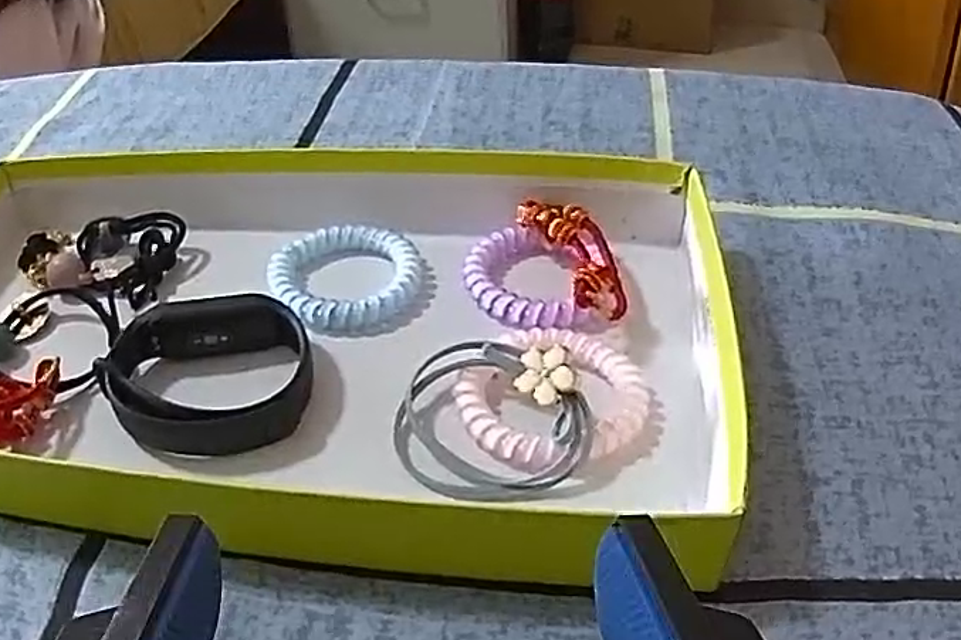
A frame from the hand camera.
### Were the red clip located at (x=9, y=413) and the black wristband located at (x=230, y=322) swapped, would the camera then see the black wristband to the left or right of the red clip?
left

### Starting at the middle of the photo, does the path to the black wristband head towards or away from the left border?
towards

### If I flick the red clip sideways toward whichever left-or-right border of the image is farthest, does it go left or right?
right

